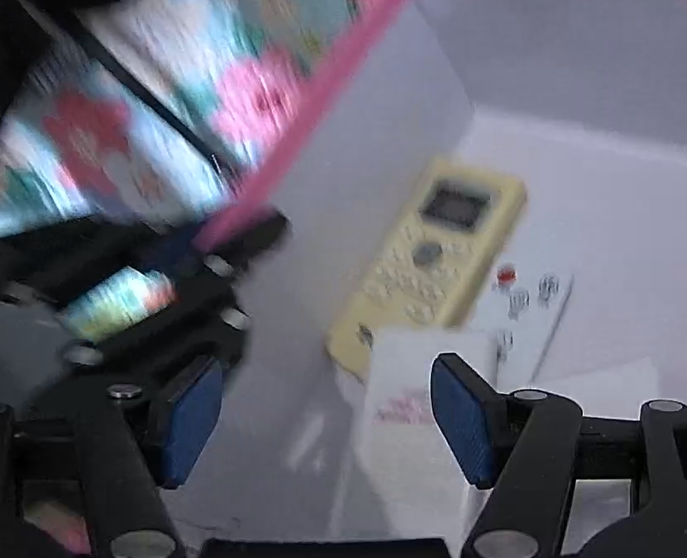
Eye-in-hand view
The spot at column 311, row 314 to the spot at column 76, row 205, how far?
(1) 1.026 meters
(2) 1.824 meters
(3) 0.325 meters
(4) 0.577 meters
(4) 0.577 meters
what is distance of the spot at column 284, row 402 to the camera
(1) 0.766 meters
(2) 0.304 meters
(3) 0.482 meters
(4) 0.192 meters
(2) 0.304 meters
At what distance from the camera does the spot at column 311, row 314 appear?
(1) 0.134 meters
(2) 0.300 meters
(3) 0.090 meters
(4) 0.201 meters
(2) 0.300 meters
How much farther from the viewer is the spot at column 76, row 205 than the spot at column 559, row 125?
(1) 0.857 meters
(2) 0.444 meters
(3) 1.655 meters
(2) 0.444 meters
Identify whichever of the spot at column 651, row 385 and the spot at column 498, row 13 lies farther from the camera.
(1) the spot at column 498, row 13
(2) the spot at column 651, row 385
(1) the spot at column 498, row 13
